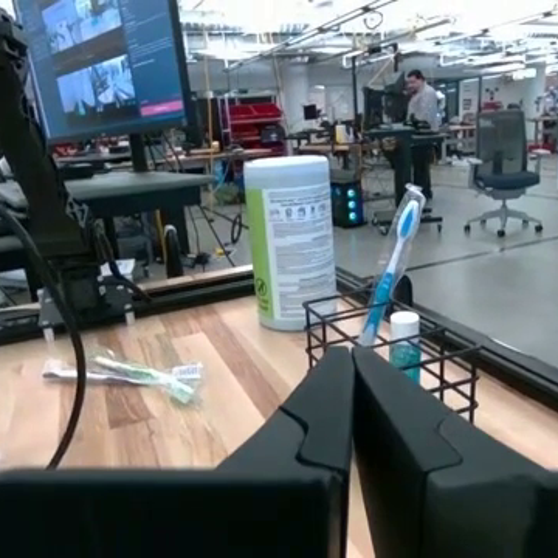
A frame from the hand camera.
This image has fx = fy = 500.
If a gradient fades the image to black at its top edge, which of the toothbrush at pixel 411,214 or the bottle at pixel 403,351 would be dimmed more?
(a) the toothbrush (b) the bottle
(a) the toothbrush
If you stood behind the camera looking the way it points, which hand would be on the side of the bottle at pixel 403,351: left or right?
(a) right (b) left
(a) right
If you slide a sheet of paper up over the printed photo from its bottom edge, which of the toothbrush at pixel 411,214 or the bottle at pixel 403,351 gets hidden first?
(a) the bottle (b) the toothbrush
(a) the bottle
